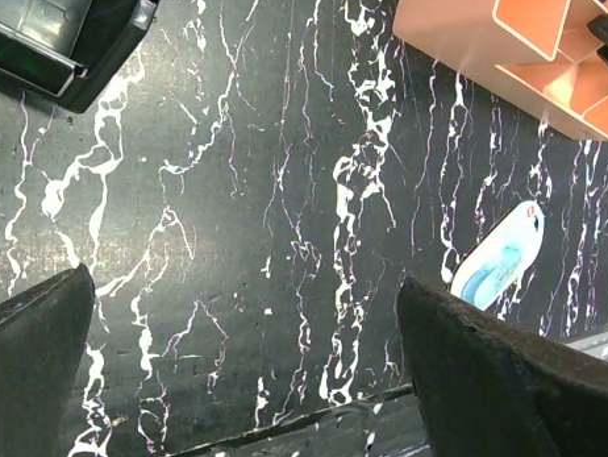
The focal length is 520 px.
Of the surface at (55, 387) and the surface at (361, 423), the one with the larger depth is the surface at (361, 423).
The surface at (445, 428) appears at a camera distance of 116 mm.
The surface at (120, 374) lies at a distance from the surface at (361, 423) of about 249 mm.
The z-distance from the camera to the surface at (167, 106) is 309 mm.
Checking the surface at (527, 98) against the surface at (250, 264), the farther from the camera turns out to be the surface at (527, 98).
